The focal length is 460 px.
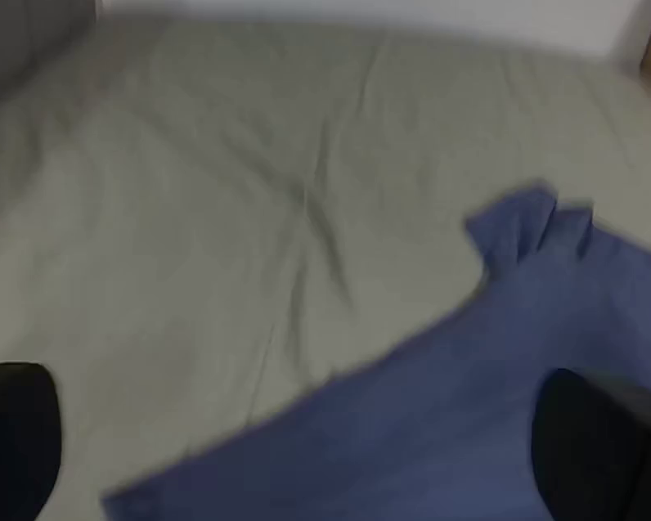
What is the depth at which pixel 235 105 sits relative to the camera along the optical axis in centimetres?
65.7

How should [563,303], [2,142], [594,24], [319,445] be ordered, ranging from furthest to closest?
[594,24], [2,142], [563,303], [319,445]

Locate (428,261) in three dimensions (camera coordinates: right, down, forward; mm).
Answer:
(108, 3, 482)

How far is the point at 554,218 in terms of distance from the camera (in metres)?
0.546

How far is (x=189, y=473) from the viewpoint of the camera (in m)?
0.312

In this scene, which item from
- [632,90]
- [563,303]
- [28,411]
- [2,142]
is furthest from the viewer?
[632,90]

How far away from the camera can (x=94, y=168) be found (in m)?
0.521

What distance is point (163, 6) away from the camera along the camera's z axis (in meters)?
0.968

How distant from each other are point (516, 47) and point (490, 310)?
0.827 m

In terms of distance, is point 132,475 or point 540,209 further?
point 540,209

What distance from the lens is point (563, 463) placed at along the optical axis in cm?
8.1

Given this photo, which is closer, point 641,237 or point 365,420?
point 365,420

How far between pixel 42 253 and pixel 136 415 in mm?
210

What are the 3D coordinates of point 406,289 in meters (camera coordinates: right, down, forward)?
(0.078, 0.029, 0.453)

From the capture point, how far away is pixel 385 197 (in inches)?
21.38

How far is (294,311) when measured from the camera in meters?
0.422

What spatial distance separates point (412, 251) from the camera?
0.490 m

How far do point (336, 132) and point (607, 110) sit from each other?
0.592 m

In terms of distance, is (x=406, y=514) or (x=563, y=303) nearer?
(x=406, y=514)

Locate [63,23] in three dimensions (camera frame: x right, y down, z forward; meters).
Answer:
(-0.559, -0.477, 0.784)

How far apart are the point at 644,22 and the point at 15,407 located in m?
1.461

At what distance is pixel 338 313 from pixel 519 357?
0.172m

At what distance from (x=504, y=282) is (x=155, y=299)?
0.343 meters
